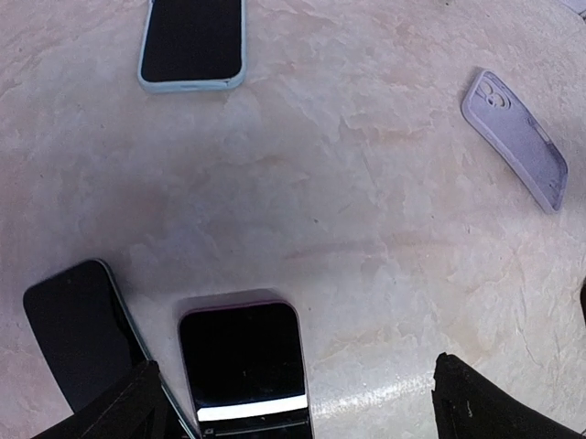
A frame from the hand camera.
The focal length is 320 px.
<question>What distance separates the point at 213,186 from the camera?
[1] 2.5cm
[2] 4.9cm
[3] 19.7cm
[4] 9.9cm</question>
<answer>[3]</answer>
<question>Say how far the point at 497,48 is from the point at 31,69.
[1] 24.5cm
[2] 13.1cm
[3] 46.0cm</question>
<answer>[3]</answer>
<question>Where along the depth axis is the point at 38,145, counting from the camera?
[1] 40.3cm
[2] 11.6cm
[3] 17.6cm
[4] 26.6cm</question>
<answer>[3]</answer>
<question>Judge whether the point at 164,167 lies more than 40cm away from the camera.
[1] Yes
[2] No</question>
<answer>[2]</answer>
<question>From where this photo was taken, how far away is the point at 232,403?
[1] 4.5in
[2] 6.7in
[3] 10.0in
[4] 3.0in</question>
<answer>[2]</answer>
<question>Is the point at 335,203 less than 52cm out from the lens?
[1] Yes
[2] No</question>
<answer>[1]</answer>
